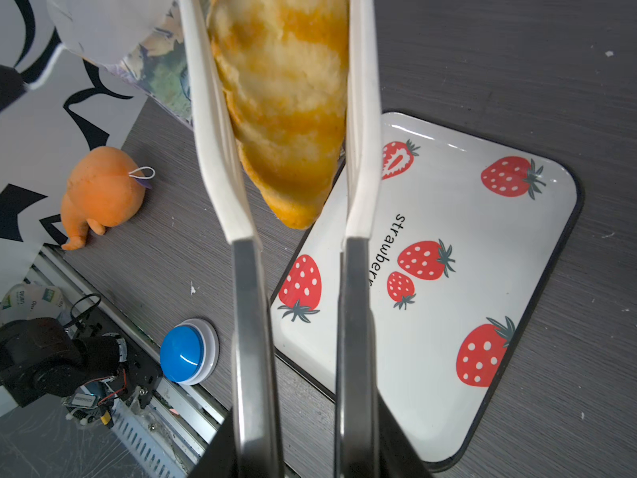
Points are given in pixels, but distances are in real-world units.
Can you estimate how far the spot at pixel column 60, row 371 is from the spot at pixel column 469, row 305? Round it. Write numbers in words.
fifty-one centimetres

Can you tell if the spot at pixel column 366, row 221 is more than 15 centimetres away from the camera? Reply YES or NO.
NO

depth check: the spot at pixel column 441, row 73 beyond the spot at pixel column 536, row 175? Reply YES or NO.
YES

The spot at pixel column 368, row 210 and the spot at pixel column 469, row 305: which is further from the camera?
the spot at pixel column 469, row 305

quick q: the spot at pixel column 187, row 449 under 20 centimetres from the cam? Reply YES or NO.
NO

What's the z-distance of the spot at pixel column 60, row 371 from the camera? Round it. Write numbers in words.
thirty-three centimetres

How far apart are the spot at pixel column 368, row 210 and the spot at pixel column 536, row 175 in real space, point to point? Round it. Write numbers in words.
thirty-five centimetres

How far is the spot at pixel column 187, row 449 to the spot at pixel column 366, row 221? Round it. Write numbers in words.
forty-five centimetres

